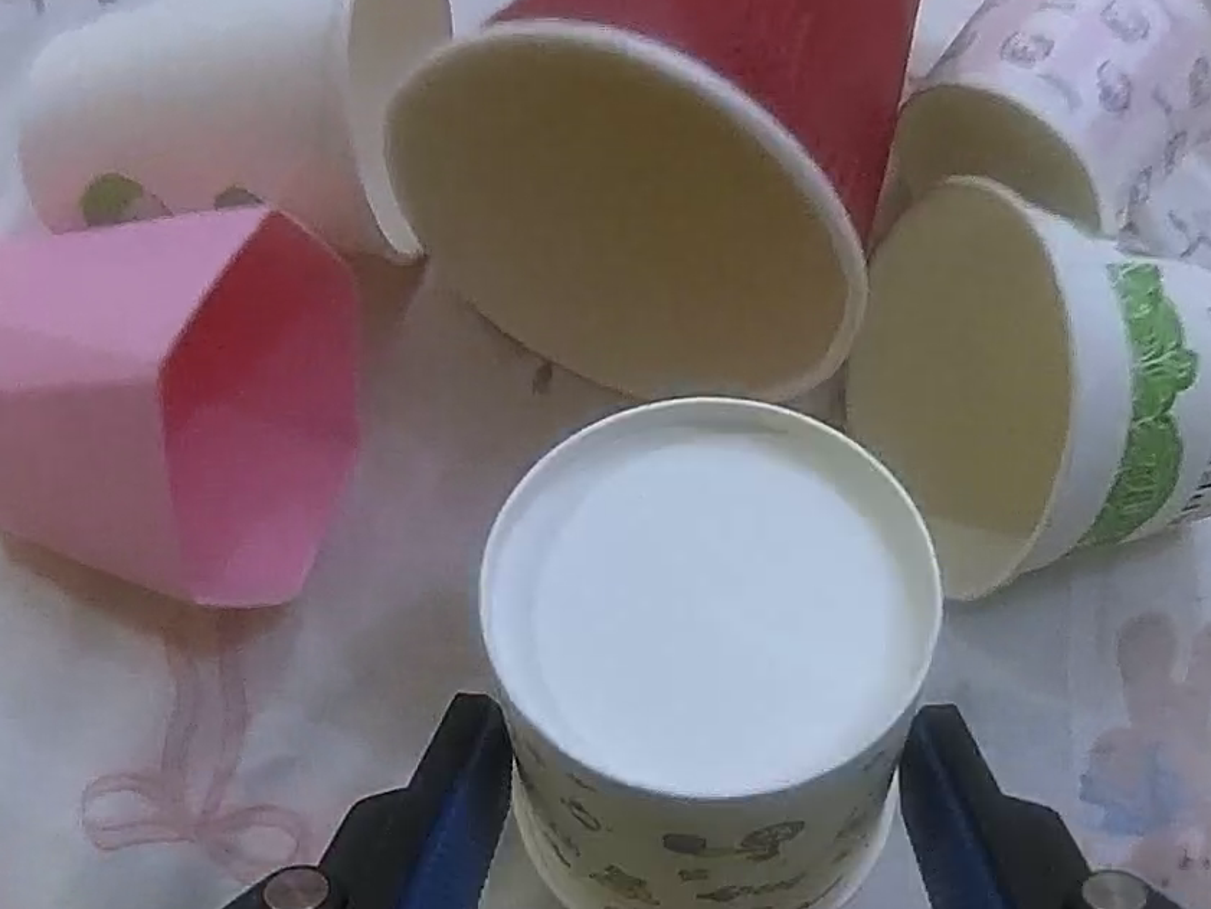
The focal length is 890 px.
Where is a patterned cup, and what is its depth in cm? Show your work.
Position in the image: (709, 682)
Edges: (478, 615), (907, 732)
Apparent size = sqrt((907 - 478)^2 + (732 - 615)^2) = 445 px
Physical size: about 4.7 cm
Distance from the camera = focal length * physical size / apparent size = 890 * 4.7 / 445 = 9.4 cm
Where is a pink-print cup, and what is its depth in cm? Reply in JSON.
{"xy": [1086, 61], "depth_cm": 15.3}
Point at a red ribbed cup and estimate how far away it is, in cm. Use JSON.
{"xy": [697, 104], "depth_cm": 10.8}
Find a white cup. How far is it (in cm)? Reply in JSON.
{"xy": [221, 113], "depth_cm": 12.6}
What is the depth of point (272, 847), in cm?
14.2
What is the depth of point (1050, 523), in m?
0.130
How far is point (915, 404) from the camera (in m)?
0.163
